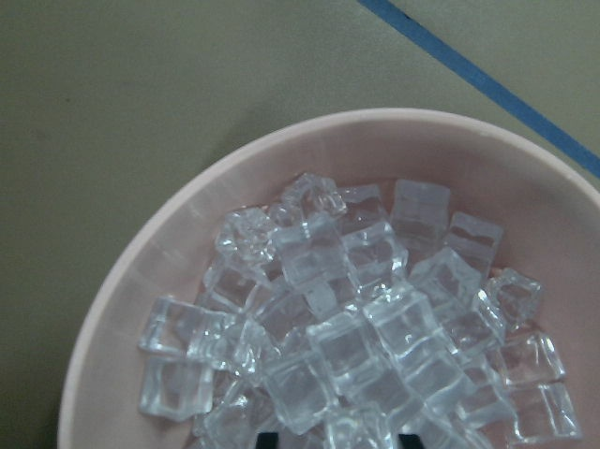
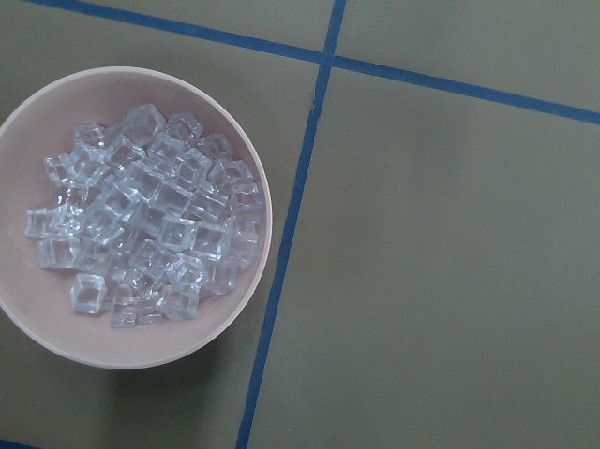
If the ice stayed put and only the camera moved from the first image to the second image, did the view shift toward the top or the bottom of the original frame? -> The bottom
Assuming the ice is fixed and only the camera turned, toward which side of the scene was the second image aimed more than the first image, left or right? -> Right
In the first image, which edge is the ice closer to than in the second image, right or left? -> Right
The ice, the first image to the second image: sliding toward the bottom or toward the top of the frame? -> Toward the top
